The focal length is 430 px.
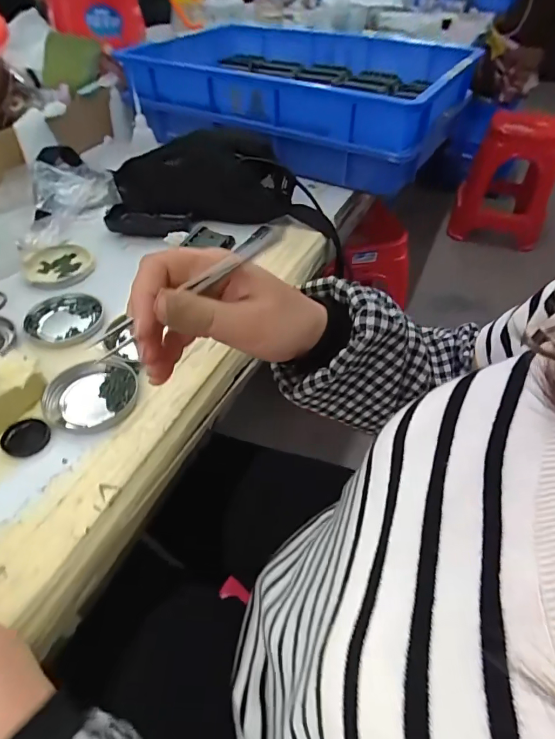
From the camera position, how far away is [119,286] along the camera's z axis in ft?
1.923

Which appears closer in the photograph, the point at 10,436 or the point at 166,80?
the point at 10,436

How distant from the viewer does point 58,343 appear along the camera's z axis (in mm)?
433

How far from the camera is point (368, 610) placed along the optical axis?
0.573 feet

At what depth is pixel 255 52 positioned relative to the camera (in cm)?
89.3

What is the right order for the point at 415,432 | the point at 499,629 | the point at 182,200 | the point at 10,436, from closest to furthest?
the point at 499,629 < the point at 415,432 < the point at 10,436 < the point at 182,200

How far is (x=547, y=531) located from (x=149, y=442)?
0.284 m

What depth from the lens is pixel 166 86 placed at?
737mm

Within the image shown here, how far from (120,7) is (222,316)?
1.284 metres

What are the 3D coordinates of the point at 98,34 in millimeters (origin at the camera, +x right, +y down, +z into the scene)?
(-450, -843, 1088)

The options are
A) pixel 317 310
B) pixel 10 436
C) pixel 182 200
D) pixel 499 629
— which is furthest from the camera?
pixel 182 200

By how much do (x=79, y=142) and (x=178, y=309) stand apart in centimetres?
77.1

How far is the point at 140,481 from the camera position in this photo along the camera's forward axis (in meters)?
0.344

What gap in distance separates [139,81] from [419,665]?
2.955 feet

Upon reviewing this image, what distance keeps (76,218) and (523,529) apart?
63.0cm

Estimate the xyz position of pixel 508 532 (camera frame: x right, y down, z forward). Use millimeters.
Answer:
(89, 62, 166)

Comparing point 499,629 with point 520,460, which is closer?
point 499,629

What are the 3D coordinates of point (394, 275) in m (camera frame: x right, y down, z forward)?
(0.342, -0.274, 1.268)

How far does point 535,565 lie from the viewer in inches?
5.95

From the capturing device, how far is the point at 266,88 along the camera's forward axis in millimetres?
625

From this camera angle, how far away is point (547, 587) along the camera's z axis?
144mm

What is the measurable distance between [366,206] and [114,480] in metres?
0.615

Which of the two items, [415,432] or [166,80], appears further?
[166,80]
